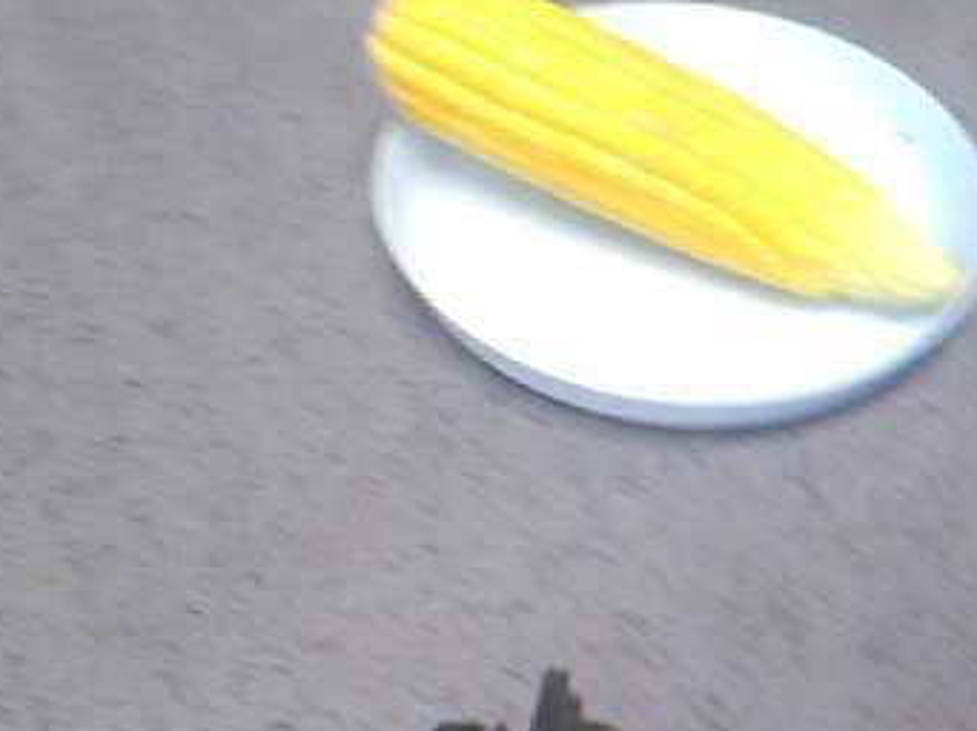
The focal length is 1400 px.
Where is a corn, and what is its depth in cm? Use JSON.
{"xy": [508, 73], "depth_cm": 40.0}
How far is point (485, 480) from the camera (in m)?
0.377
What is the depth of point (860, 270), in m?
0.396
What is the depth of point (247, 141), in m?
0.469
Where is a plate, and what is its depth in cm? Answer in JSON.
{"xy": [608, 322], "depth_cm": 40.8}
